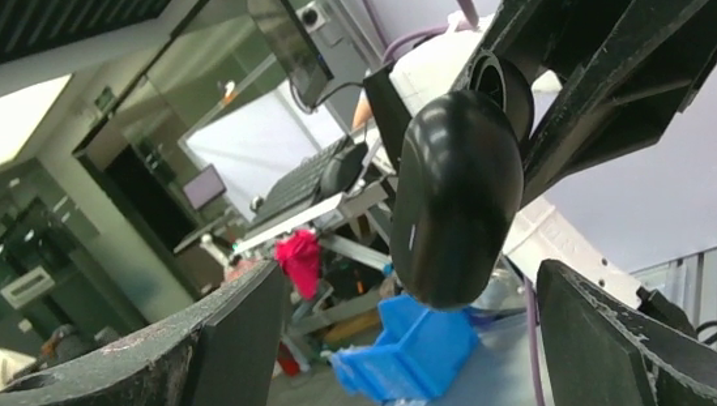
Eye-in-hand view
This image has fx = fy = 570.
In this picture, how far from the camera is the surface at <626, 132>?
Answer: 17.6 cm.
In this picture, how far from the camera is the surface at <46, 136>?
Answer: 554.7 cm.
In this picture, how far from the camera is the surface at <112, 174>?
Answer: 542.9 cm.
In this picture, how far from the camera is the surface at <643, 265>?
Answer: 78.5 cm.
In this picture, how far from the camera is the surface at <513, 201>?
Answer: 12.0 cm.
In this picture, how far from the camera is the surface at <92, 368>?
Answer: 8.4 cm.
